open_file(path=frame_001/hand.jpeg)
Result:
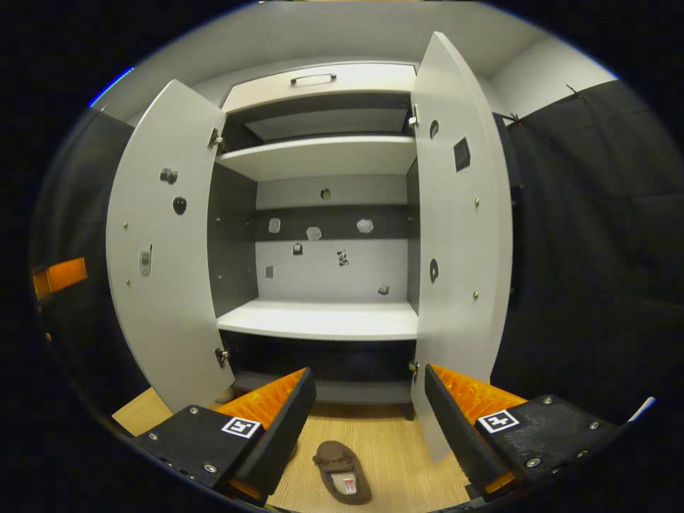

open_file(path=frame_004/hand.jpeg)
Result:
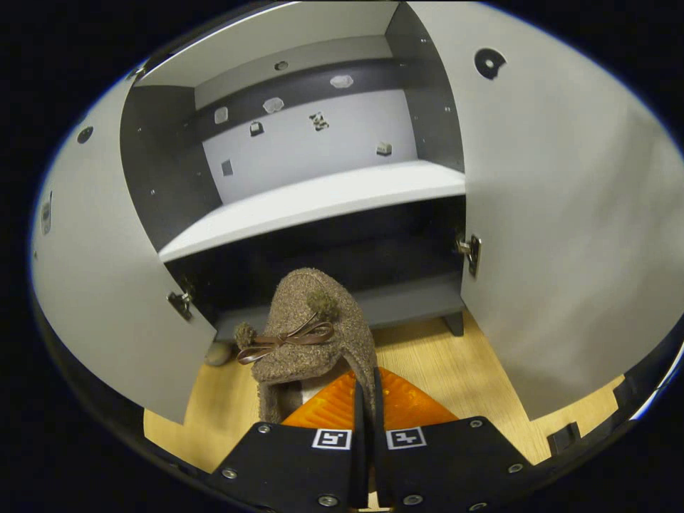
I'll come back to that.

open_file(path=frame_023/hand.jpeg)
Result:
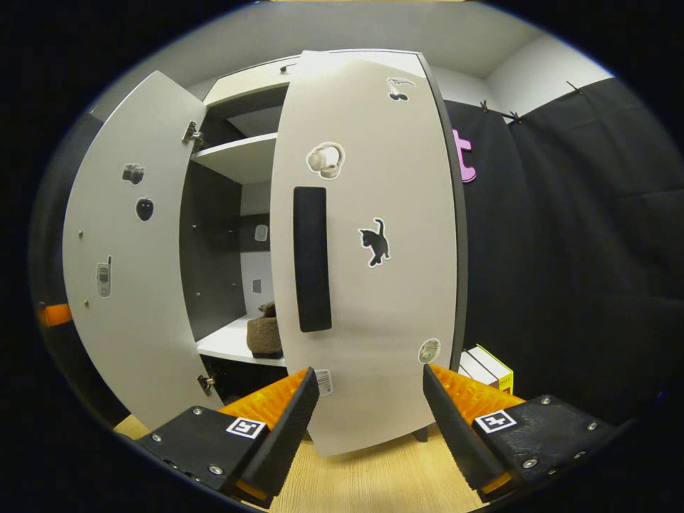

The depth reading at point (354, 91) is 24 centimeters.
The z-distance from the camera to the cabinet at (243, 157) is 45 centimeters.
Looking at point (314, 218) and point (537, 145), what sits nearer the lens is point (314, 218).
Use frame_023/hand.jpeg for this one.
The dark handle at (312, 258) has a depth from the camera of 19 centimeters.
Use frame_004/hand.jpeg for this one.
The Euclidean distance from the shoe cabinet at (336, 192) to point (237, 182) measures 36 centimeters.
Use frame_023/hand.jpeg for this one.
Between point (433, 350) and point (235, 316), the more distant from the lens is point (235, 316).
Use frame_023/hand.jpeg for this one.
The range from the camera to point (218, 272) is 54 centimeters.
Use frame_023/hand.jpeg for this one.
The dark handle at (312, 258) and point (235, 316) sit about 54 centimeters from each other.
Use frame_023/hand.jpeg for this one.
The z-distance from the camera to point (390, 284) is 24 centimeters.
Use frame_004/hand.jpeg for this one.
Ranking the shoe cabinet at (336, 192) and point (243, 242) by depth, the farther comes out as point (243, 242).
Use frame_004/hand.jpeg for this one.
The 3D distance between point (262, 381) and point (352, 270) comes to 35 centimeters.
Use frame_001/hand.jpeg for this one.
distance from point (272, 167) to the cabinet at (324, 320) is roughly 51 centimeters
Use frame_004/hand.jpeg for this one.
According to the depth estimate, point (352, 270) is 46 centimeters from the camera.
